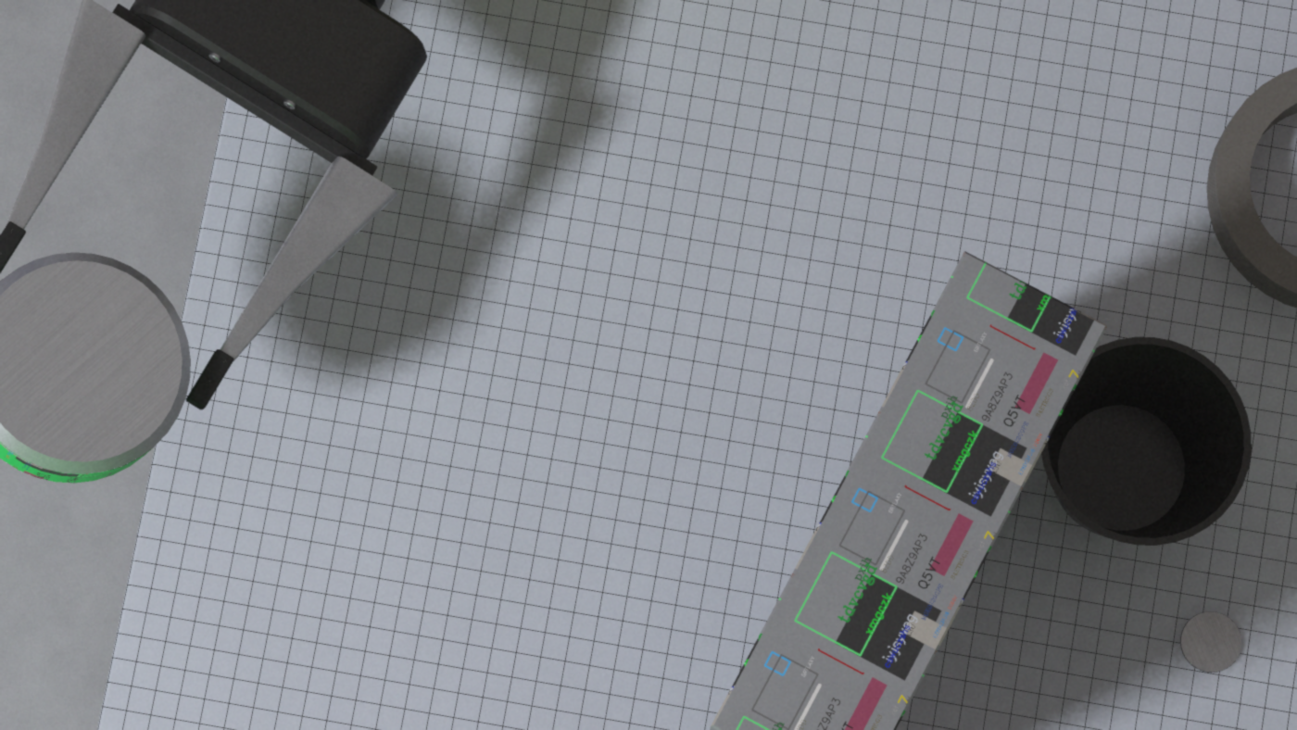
[request] How far does the can at [86, 367] lie from the point of view of this shot in metres? Tell me briefly.
[reply] Its depth is about 1.29 meters.
[request] Range to the coin at [1211, 642] in metres? Tell me briefly.
[reply] Maybe 1.43 meters.
[request] What's the camera's distance to the cup at [1149, 443] in metres? Tell me briefly.
[reply] Its depth is about 1.44 meters.
[request] Which is farther out, the spot at [1177, 548] or the spot at [822, 638]? Tell me briefly.
[reply] It's the spot at [1177, 548].
[request] From where this photo was taken, how far away is the spot at [225, 24] in metres? Tell me briefly.
[reply] Somewhere near 1.32 meters.
[request] Find the depth of the spot at [322, 112]. (Unit: metres) Tell me briefly.
[reply] It's 1.33 meters away.
[request] Give me the depth of the spot at [1256, 112]. (Unit: metres) Tell me briefly.
[reply] That's 1.44 meters.
[request] Distance from the coin at [1211, 642] to the cup at [1149, 443] in metres? Tell me briefly.
[reply] About 0.09 meters.
